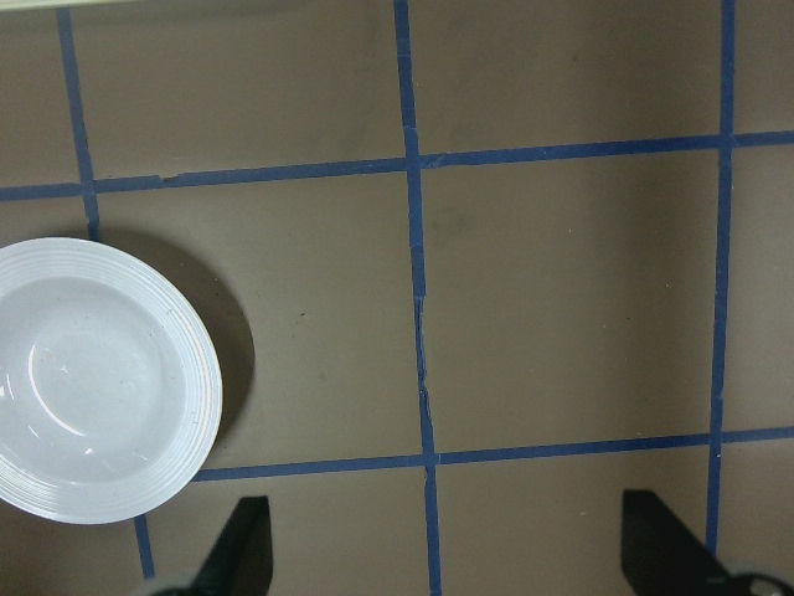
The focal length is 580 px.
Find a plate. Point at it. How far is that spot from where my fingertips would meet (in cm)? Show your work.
Where the fingertips would meet: pixel (441, 505), depth ~ 16.0 cm
Plate: pixel (87, 379), depth ~ 45.4 cm
Forward = object depth - fingertip depth = 45.4 - 16.0 = 29.4 cm
Right of the fingertips ~ -25.8 cm
Down from the fingertips ~ 0.6 cm
Total distance = sqrt(forward**2 + right**2 + down**2) = sqrt(29.4**2 + (-25.8)**2 + 0.6**2) = 39.1 cm
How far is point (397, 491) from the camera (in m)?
0.482
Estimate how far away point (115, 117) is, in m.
0.427
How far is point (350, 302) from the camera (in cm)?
45.4
